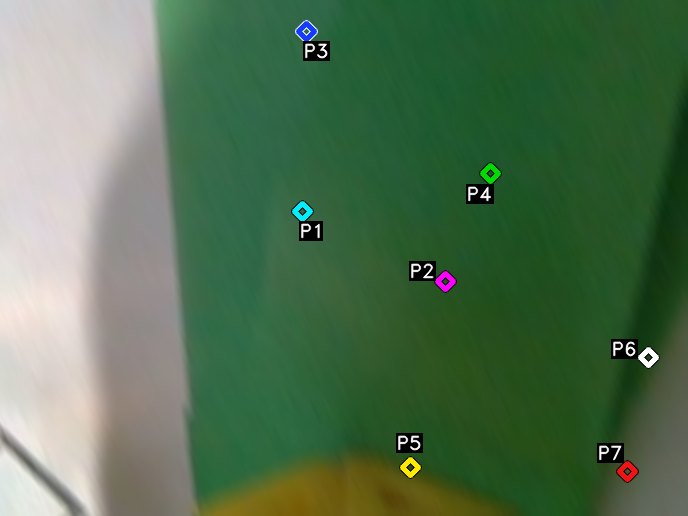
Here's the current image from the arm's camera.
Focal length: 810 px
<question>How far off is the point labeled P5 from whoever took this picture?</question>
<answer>3.4 inches.</answer>
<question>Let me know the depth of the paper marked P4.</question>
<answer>2.8 inches.</answer>
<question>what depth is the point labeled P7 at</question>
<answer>2.8 inches.</answer>
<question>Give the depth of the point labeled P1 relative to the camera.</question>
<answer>3.4 inches.</answer>
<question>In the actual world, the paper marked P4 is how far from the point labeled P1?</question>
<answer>0.9 inches.</answer>
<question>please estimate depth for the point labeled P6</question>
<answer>2.7 inches.</answer>
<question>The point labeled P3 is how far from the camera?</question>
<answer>3.2 inches.</answer>
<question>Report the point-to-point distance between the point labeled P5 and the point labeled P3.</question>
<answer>1.8 inches.</answer>
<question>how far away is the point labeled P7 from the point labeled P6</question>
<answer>0.4 inches.</answer>
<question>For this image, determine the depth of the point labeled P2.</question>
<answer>3.0 inches.</answer>
